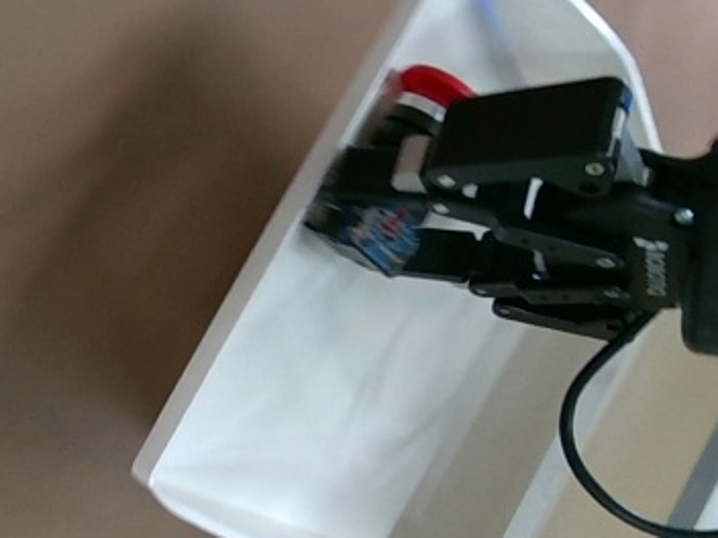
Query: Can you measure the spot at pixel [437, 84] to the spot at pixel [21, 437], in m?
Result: 0.283 metres
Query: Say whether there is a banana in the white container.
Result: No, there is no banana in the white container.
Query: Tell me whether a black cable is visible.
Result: Yes, a black cable.
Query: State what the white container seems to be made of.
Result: It seems to be made of smooth plastic.
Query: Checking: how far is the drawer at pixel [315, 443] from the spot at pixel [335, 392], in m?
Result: 0.028 metres
